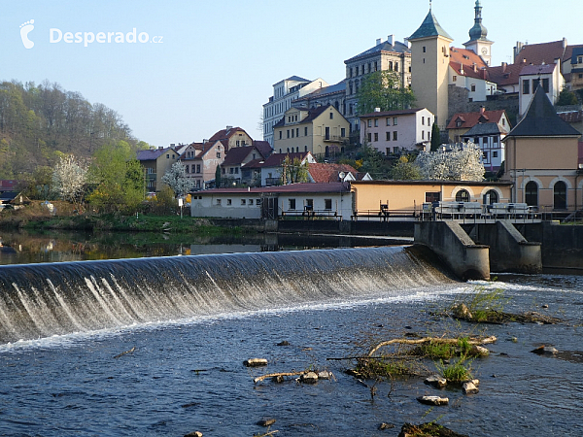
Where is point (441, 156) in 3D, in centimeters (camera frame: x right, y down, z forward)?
(1677, -689, 7450)

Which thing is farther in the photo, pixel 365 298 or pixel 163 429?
pixel 365 298

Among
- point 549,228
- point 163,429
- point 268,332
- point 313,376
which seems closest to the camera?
point 163,429

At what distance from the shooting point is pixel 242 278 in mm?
20609

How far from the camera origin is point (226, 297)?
19.4 metres

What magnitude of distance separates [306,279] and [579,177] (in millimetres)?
30652

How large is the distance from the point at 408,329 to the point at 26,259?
66.6 feet

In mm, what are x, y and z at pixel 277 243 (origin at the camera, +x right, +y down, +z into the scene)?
(-892, 1568, 42219)

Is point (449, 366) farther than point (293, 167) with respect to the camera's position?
No

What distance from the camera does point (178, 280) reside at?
1900cm

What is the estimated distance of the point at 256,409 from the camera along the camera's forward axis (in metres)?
10.7

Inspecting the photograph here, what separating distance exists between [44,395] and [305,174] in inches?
2380

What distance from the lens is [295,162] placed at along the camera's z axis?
7562 cm

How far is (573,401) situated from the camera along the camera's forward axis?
11.4 metres

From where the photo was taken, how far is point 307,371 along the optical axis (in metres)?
12.3

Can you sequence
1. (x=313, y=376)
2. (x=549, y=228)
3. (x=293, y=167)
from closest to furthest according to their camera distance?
(x=313, y=376)
(x=549, y=228)
(x=293, y=167)

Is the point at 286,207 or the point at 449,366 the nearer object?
the point at 449,366

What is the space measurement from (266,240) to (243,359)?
3186 cm

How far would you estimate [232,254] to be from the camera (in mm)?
22406

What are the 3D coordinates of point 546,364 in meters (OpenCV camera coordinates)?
(5.17, 2.96, 13.52)

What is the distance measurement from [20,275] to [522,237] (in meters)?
21.8

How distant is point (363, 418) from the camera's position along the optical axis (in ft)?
34.1

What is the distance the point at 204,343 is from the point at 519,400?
267 inches
